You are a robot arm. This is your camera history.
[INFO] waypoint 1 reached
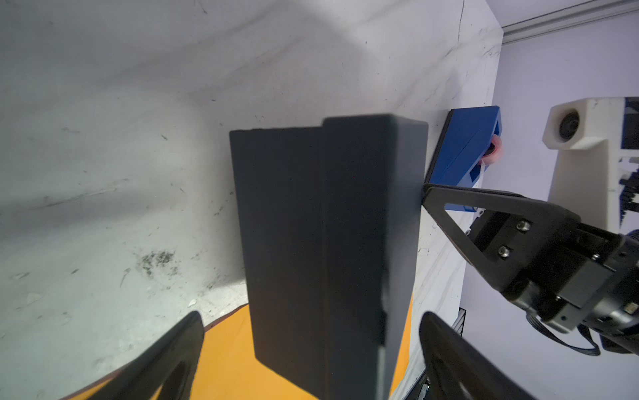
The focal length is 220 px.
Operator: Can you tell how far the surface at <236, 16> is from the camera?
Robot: about 13.6 centimetres
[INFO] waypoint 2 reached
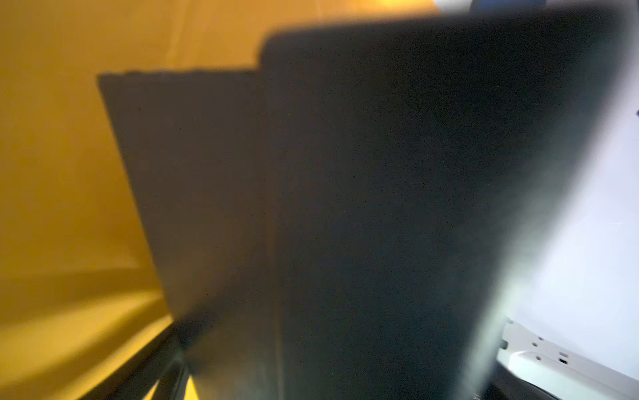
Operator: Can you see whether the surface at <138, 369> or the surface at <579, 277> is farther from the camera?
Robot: the surface at <579, 277>
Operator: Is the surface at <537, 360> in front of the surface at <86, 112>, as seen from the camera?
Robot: no
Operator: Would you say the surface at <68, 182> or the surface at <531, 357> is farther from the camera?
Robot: the surface at <531, 357>
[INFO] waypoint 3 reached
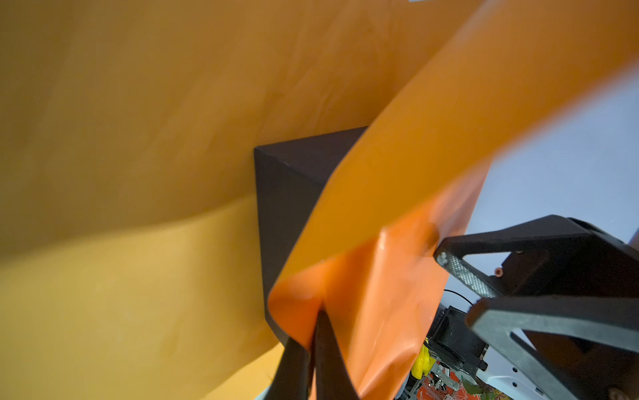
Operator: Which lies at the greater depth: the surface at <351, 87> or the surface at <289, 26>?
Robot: the surface at <351, 87>
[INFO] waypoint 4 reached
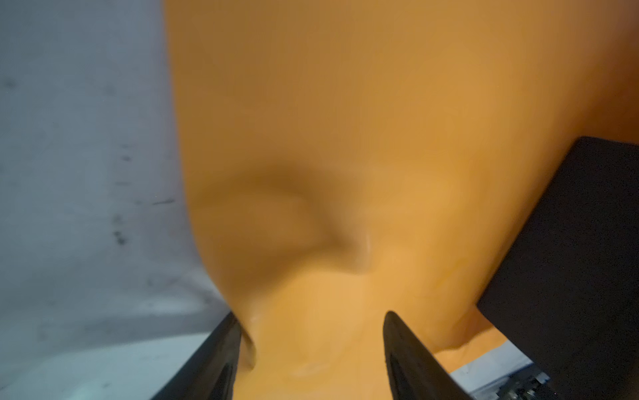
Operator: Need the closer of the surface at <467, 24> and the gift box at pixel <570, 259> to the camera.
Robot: the surface at <467, 24>
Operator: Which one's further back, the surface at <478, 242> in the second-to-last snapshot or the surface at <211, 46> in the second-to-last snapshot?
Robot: the surface at <478, 242> in the second-to-last snapshot
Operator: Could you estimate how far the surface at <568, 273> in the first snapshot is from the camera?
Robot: about 13.8 centimetres
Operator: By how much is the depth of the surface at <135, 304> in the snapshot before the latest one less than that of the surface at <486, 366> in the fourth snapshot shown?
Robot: 17.0 centimetres
